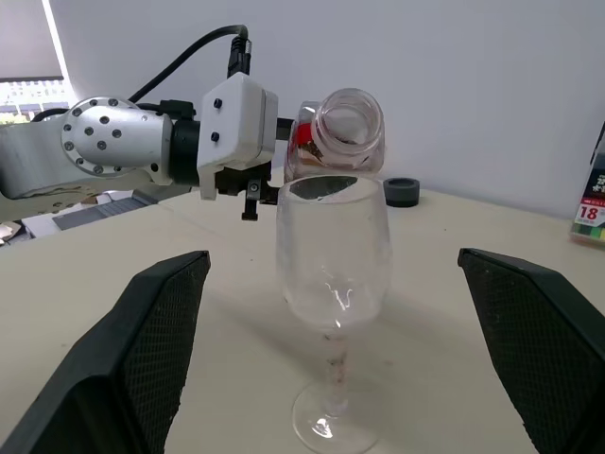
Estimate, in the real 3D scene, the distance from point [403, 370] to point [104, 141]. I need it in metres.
0.274 metres.
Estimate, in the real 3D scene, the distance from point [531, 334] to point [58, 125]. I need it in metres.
0.264 metres.
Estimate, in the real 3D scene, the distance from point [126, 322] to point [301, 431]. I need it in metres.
0.228 metres.
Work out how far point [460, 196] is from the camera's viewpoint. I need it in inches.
25.6 inches.
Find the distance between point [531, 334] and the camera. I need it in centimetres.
7.2 centimetres.
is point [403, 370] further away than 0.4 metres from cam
No.
